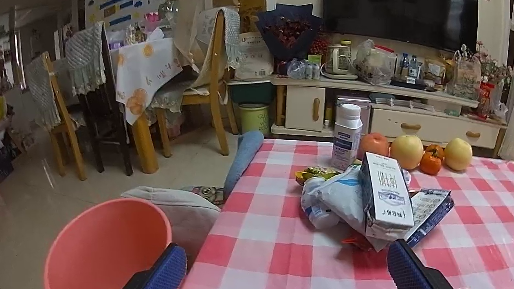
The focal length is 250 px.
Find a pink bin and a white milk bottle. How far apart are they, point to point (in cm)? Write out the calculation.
Pink bin: pixel (116, 239), depth ~ 34.1 cm
White milk bottle: pixel (347, 123), depth ~ 47.8 cm
Offset across the image ~ 45.8 cm
Depth offset = 47.8 - 34.1 = 13.7 cm
Distance = sqrt(offset across the image**2 + depth offset**2) = sqrt(45.8**2 + 13.7**2) = 47.8 cm
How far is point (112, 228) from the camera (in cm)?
33.4
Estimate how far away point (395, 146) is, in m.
0.519
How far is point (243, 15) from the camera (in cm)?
153.8
